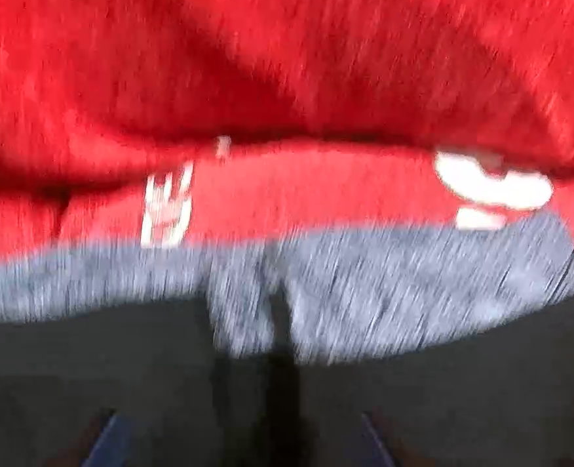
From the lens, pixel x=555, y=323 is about 20.2 cm away.
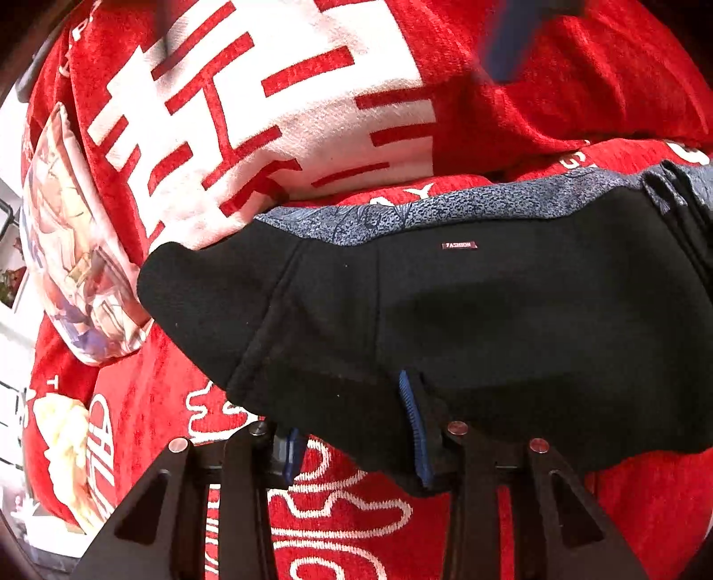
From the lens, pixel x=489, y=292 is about 13.3 cm away.
